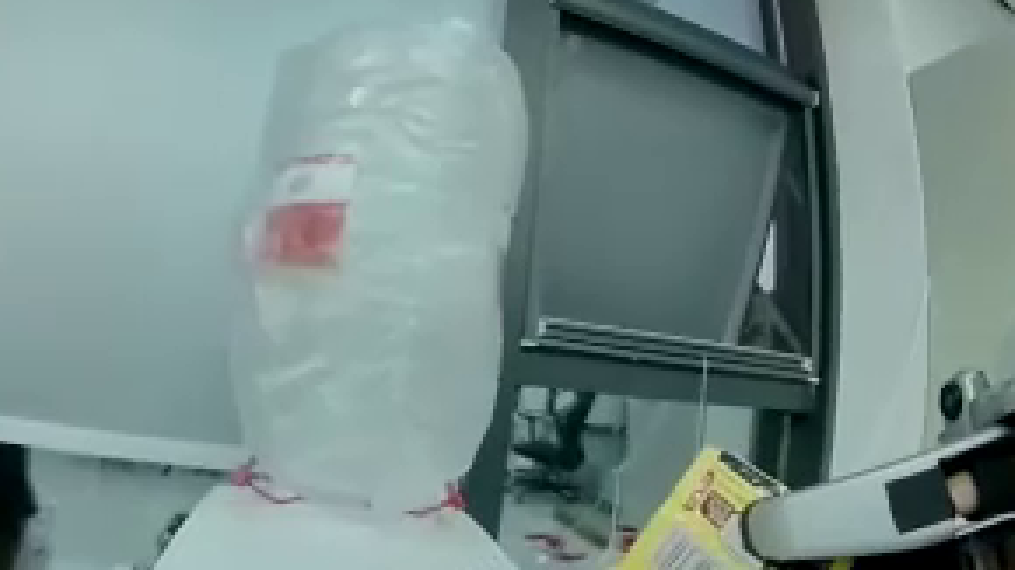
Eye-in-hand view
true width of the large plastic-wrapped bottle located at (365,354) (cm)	23
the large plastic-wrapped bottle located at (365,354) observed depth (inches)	16
